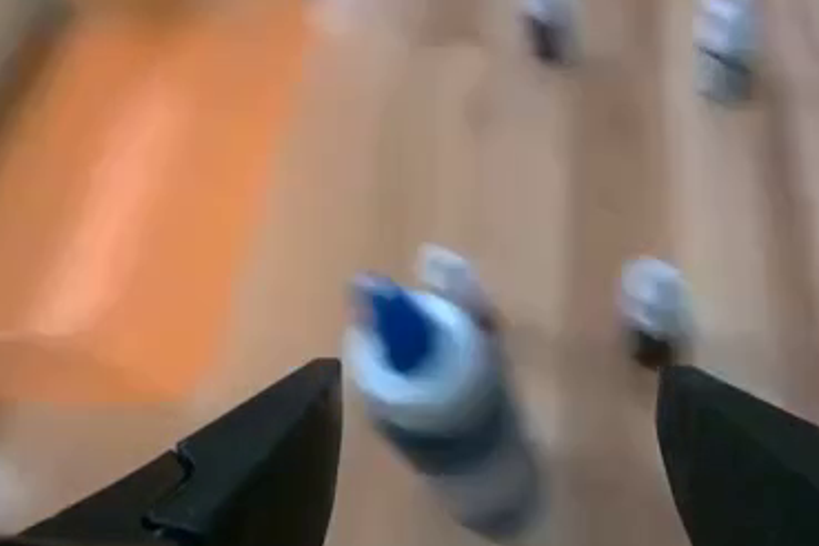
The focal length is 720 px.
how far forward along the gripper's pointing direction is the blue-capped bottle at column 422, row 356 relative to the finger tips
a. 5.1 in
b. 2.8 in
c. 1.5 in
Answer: c. 1.5 in
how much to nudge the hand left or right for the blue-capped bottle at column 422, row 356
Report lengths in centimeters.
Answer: left by 1.6 cm
